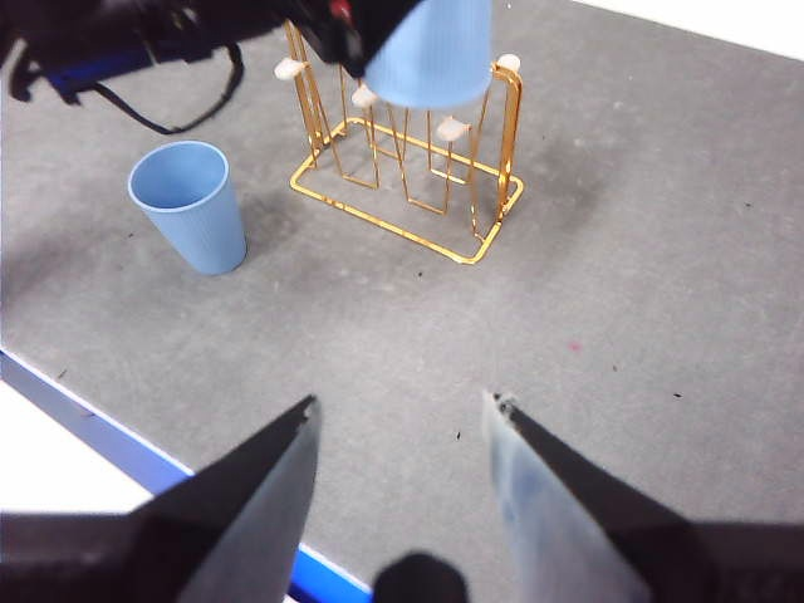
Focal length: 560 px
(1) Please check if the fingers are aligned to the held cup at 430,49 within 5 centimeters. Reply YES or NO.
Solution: NO
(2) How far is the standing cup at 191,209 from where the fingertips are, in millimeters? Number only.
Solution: 392
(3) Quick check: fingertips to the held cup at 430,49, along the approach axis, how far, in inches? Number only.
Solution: 8.7
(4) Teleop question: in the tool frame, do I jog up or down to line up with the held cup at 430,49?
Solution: up
